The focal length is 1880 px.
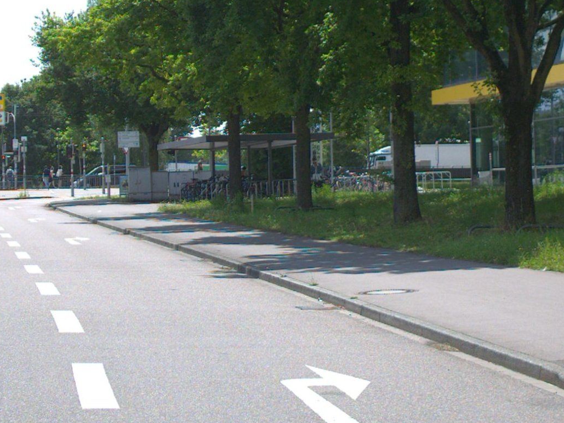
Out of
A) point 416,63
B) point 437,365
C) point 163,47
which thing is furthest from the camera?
point 163,47

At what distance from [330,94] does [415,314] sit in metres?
26.0

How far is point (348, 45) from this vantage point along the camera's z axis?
1785 inches

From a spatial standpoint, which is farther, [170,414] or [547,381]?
[547,381]

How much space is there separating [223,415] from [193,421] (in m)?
0.34

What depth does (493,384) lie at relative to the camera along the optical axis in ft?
47.0

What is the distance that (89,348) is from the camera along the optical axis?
16681 millimetres

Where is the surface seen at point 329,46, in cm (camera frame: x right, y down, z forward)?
(121, -414, 4759)

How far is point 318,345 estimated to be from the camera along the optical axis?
17.4 meters

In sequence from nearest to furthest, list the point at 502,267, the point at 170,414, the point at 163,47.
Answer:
the point at 170,414, the point at 502,267, the point at 163,47

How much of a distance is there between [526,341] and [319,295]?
28.4 ft

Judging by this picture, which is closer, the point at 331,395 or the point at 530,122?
the point at 331,395

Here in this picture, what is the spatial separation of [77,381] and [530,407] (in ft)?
11.2

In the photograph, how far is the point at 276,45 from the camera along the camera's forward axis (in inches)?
1833

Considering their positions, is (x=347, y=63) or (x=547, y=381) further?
(x=347, y=63)

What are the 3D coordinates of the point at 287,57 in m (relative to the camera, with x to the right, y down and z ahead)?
(0.14, -3.91, 48.18)

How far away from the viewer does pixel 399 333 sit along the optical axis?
19.0m

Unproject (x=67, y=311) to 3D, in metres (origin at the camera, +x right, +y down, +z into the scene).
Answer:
(-2.43, 1.12, 21.19)

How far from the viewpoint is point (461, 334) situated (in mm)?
17628

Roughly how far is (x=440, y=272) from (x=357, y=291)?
3.03 metres

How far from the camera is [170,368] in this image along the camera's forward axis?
1520 cm

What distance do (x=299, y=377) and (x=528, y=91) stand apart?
72.9ft

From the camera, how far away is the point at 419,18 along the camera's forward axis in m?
39.2
